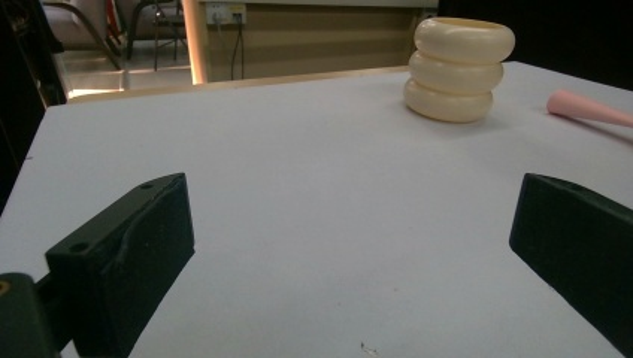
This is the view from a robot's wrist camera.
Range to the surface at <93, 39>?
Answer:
272.1cm
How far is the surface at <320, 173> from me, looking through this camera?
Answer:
26.8cm
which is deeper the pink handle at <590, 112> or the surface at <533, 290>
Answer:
the pink handle at <590, 112>
